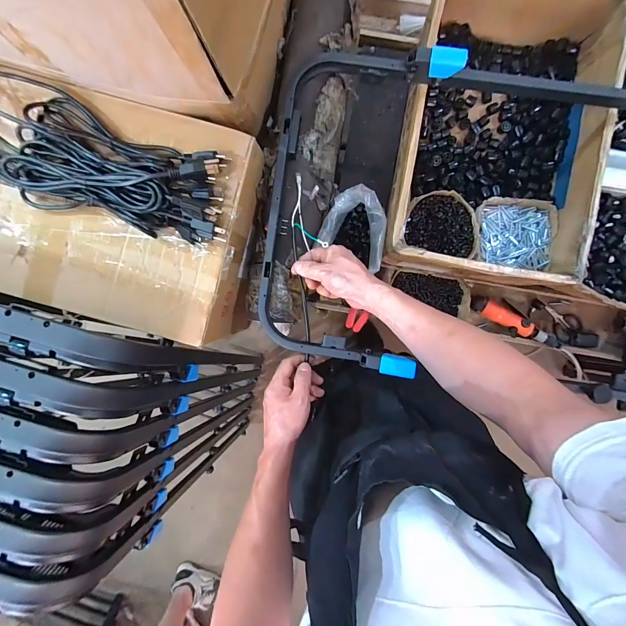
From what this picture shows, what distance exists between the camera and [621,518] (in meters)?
0.215

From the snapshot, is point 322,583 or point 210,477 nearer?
point 322,583

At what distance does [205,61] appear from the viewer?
1.258 feet

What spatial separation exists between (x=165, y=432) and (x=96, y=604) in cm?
158.1

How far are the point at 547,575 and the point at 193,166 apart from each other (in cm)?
55.1

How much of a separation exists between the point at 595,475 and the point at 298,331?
45.21 inches

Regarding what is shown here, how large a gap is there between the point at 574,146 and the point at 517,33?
274 mm

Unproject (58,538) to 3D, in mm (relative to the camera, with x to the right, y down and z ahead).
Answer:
(-344, 304, 472)

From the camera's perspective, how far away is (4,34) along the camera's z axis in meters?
0.416

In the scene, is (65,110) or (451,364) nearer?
(451,364)

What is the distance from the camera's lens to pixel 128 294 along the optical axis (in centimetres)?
52.0

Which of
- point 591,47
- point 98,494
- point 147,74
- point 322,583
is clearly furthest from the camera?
point 591,47

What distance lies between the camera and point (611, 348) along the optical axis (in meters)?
0.753

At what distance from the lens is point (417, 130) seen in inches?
21.40

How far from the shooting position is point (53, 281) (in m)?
0.533

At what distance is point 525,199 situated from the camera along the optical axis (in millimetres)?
647

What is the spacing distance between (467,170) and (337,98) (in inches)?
13.19

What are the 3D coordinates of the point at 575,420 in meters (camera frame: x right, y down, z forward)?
(0.258, 0.104, 0.310)

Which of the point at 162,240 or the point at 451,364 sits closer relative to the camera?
the point at 451,364

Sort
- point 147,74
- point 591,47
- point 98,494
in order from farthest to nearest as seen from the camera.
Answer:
1. point 591,47
2. point 98,494
3. point 147,74

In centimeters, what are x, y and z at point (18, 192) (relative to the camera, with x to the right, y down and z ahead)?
(-46.7, -19.5, 52.9)

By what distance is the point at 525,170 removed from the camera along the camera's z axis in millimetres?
672

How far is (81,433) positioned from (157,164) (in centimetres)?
39.8
